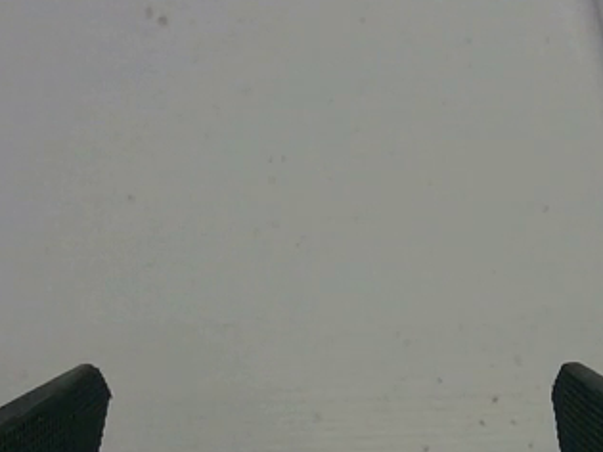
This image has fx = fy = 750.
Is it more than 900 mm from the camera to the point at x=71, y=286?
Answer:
Nope
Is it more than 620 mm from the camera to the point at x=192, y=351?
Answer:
Nope
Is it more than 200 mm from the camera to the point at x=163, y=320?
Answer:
Yep
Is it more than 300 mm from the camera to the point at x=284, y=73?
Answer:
Yep
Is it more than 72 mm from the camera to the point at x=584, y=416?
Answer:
Yep
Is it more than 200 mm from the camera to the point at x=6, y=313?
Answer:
Yep
